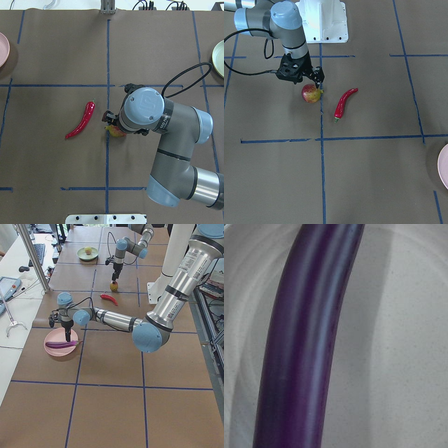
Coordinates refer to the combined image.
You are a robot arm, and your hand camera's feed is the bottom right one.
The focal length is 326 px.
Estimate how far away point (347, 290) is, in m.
0.227
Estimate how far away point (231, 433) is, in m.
0.210
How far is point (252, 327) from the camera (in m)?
0.227
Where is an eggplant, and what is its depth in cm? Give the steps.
Location: (312, 339)
Endpoints: (271, 317), (336, 329)
Apparent size = √((336 - 271)² + (329 - 317)²) = 66 px
Actual size ≈ 3.9 cm
Distance from the camera = focal length · actual size / apparent size = 326 · 3.9 / 66 = 19.3 cm
